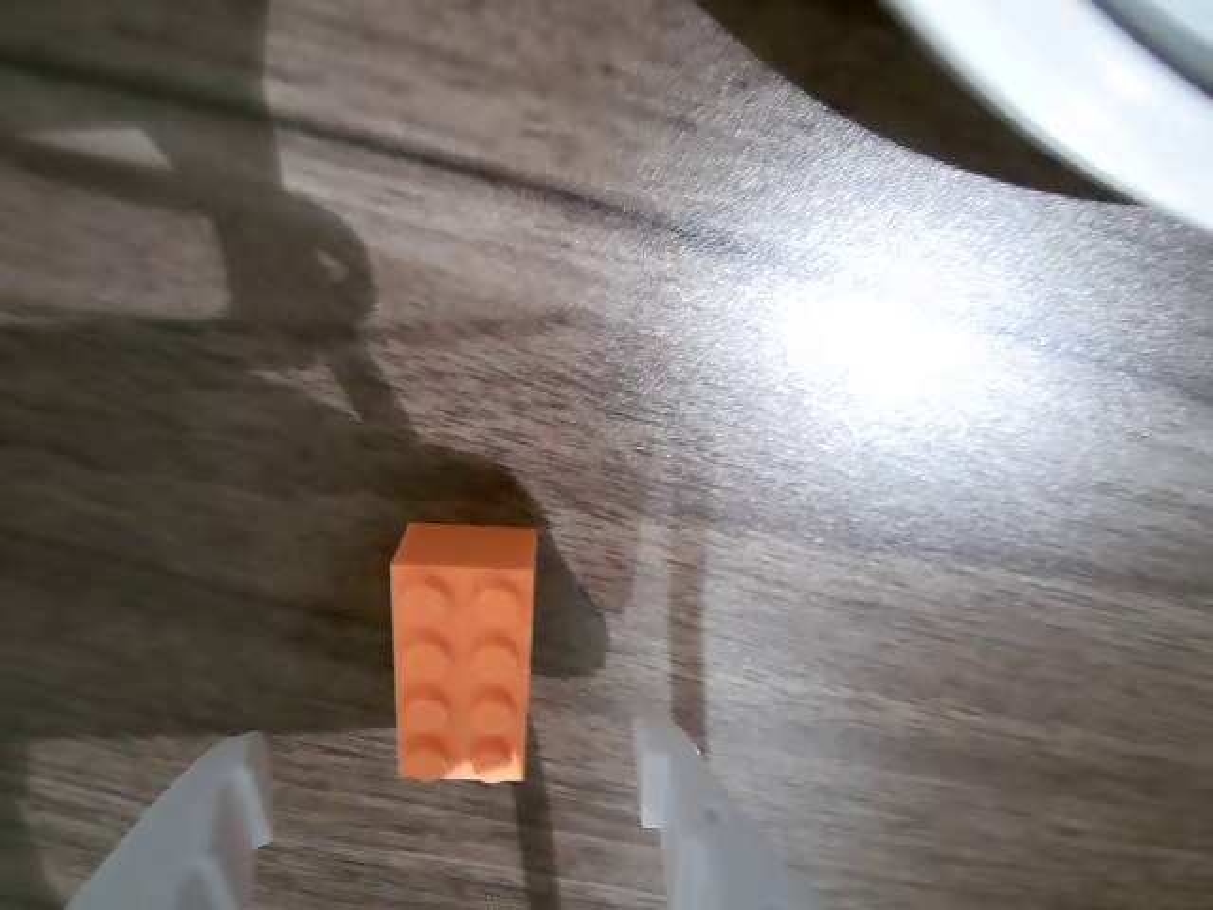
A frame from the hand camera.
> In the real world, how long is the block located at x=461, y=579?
About 0.031 m
